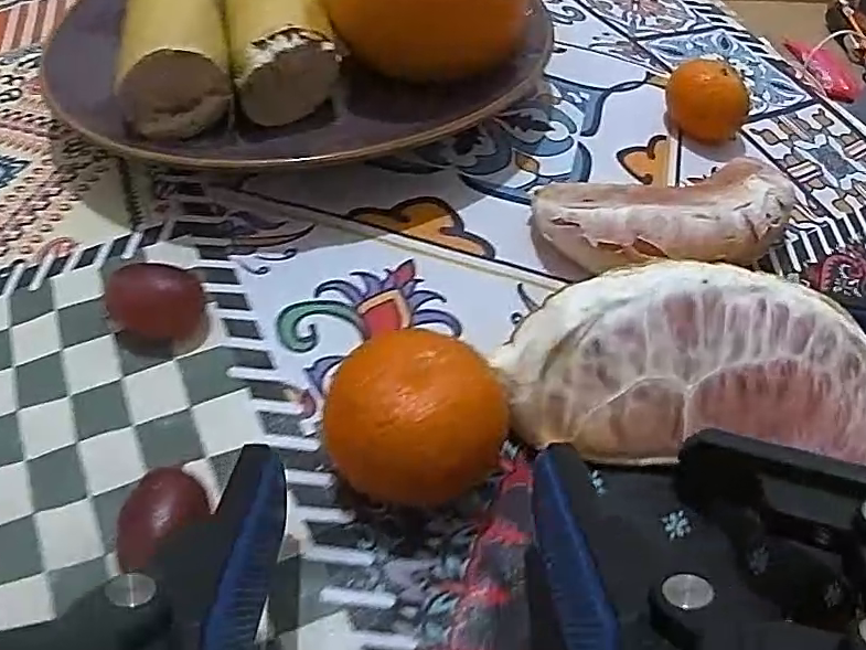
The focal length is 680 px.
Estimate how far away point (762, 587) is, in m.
0.13
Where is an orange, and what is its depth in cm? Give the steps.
Pixel: (414, 403)
Edges: (327, 400), (506, 436)
Apparent size = √((506 − 327)² + (436 − 400)²) = 183 px
Real size ≈ 3.5 cm
Distance = focal length × real size ÷ apparent size = 680 × 3.5 ÷ 183 = 13.0 cm
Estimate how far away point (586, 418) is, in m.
0.14
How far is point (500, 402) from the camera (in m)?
0.13
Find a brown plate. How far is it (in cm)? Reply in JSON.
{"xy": [371, 118], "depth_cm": 21.4}
